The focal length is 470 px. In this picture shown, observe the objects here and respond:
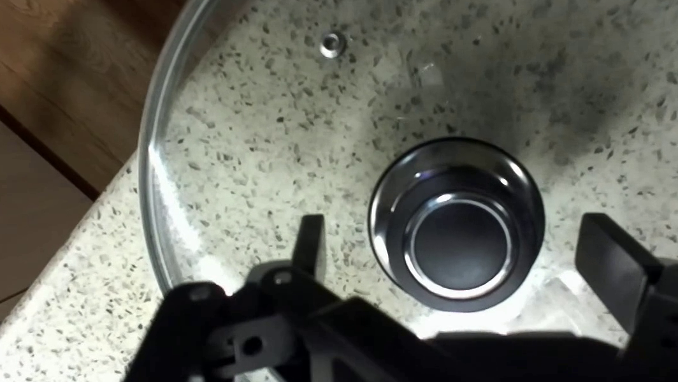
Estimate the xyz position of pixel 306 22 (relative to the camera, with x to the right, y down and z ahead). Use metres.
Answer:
(-0.013, -0.068, 0.190)

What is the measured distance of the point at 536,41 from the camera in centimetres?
17.5

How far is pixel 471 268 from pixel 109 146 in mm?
1178

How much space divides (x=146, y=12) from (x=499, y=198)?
112.4 centimetres

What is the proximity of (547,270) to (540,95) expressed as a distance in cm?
7.2

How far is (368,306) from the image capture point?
9.6 cm

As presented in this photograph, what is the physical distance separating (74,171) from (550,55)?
1.241 m

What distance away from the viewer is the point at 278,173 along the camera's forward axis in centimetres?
20.5

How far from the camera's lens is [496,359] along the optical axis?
0.291 ft

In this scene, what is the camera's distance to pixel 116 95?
3.695ft

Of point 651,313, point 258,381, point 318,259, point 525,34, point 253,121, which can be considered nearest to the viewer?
point 651,313

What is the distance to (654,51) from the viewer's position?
0.168m

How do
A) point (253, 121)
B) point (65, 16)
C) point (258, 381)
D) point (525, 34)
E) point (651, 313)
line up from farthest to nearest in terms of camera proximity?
point (65, 16), point (258, 381), point (253, 121), point (525, 34), point (651, 313)

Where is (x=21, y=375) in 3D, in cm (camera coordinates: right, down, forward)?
(-16.4, 9.6, 25.3)

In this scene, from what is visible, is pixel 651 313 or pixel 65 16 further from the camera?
pixel 65 16

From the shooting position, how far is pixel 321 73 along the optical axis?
0.193 m

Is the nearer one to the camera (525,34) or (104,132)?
(525,34)

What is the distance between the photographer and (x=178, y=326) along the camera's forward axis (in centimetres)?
9.8

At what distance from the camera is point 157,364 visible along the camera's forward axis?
3.48 inches

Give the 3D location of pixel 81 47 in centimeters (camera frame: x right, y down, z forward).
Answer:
(-59.3, -33.2, 112.0)

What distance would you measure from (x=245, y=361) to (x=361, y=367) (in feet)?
0.145

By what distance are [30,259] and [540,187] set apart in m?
0.926

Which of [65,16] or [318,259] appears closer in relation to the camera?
[318,259]
